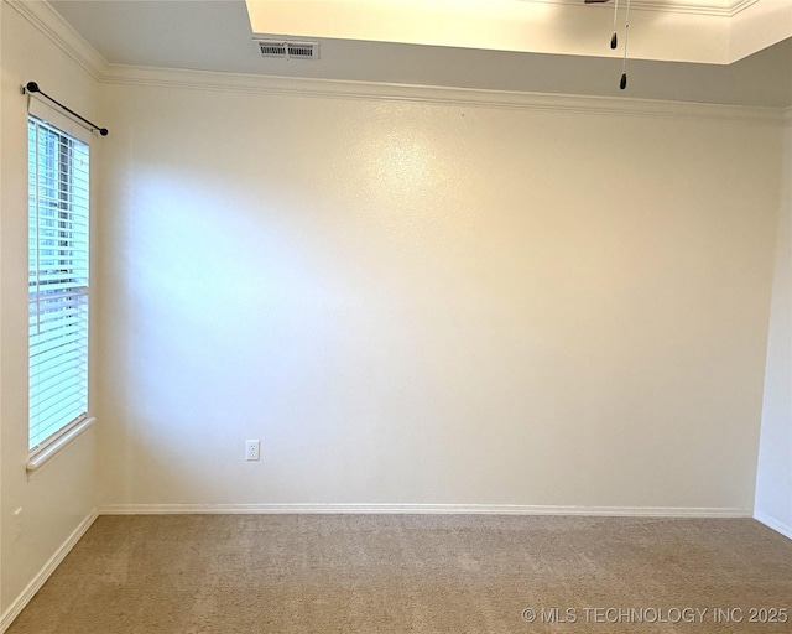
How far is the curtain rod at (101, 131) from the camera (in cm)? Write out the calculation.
Edge pixels: (24, 85), (108, 130)
Physical size ≈ 40.8 cm
Size in pixels = √((108 − 24)² + (130 − 85)²) = 95 px
Focal length ≈ 590 px
Distance from the camera = focal length × physical size ÷ size in pixels = 590 × 40.8 ÷ 95 = 253.4 cm
